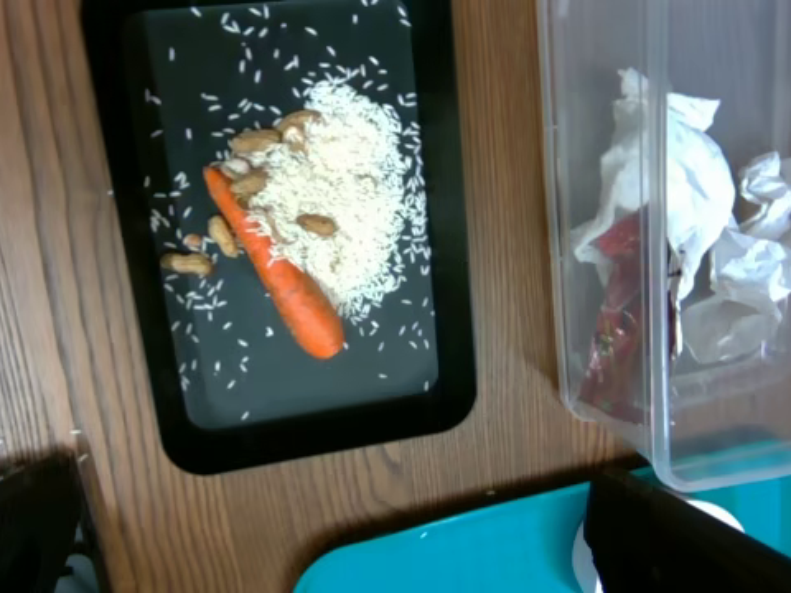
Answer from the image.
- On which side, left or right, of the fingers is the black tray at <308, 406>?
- left
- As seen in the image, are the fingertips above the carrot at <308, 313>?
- nope
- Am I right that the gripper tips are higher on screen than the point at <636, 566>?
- yep
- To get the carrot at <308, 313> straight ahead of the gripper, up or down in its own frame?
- down
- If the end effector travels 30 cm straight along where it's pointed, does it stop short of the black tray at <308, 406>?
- nope
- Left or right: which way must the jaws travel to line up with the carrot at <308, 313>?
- left
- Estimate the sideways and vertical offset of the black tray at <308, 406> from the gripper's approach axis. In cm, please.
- left: 1.7 cm / down: 14.2 cm
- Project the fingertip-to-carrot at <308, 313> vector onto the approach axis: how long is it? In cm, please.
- 20.4 cm
